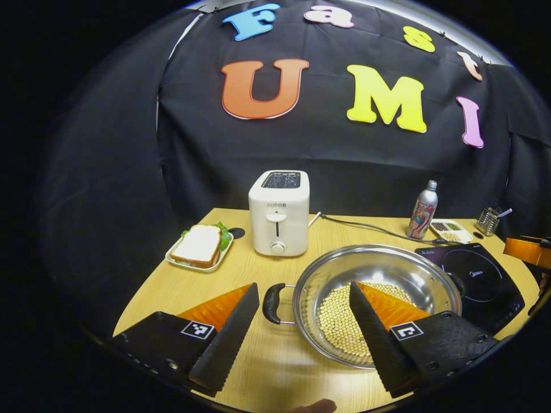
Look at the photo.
[request] What's the depth to pixel (301, 169)?
[reply] 60.7 cm.
[request] Compare the depth of pixel (196, 297) and pixel (309, 116). Which is farther?
[reply] Pixel (309, 116).
[request] Nearer to camera: pixel (247, 89), or pixel (204, 307)?
[reply] Pixel (204, 307).
[request] Please determine how far apart pixel (301, 169) and pixel (294, 187) are.
[reply] 25.9 cm.
[request] Would pixel (294, 187) be more than 70 cm from the camera in this shot?
[reply] No.
[request] Work out how far pixel (299, 78) is from the camera's viewpoint.
[reply] 47.7 cm.
[request] Measure the straight-line distance from pixel (309, 116) to pixel (196, 297).
[reply] 63.4 cm.
